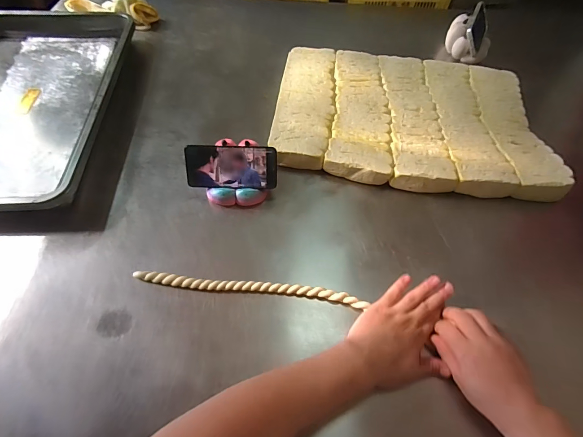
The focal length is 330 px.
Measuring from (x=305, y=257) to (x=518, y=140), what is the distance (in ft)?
1.637

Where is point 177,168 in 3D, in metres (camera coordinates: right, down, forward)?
(-0.231, -0.103, 0.669)

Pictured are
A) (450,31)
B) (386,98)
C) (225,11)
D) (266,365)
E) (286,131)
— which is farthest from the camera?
(225,11)

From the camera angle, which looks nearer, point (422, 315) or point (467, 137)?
point (422, 315)

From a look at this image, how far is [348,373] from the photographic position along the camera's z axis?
391 mm

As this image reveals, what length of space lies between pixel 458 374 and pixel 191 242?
1.453 ft

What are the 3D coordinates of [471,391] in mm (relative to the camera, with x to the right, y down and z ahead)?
(226, 218, 419)

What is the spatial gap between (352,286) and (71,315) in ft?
1.420

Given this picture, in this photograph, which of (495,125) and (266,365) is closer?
(266,365)

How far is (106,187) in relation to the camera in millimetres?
631

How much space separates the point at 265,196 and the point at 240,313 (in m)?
0.223

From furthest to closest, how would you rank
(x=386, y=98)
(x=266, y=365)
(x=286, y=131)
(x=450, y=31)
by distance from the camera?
(x=450, y=31) > (x=386, y=98) > (x=286, y=131) > (x=266, y=365)

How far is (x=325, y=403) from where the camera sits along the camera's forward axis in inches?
14.75

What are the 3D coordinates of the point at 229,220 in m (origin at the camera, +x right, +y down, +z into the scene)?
(-0.113, 0.004, 0.601)

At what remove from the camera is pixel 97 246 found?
0.563 metres

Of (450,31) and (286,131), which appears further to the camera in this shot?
(450,31)

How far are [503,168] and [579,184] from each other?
56.0cm

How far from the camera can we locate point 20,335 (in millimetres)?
481

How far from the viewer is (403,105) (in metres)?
0.713

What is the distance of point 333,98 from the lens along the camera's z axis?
0.718 metres

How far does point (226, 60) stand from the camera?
856 millimetres

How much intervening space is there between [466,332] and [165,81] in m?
0.815

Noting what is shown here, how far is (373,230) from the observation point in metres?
0.602
